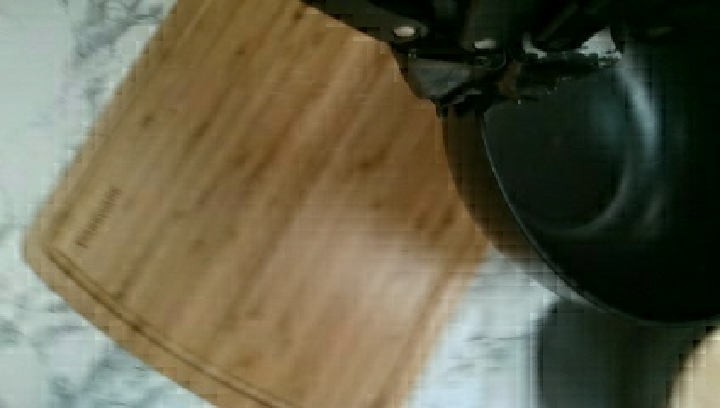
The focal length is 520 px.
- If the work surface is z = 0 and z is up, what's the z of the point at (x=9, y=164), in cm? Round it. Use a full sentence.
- The point at (x=9, y=164) is 0cm above the work surface.
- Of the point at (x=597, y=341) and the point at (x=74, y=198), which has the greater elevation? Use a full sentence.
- The one that's higher is the point at (x=597, y=341).
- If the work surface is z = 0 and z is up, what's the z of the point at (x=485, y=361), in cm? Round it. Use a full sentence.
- The point at (x=485, y=361) is 0cm above the work surface.
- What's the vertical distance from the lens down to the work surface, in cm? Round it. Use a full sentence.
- The lens's height over the work surface is 41cm.
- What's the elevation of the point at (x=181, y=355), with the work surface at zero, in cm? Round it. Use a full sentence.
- The point at (x=181, y=355) is 2cm above the work surface.
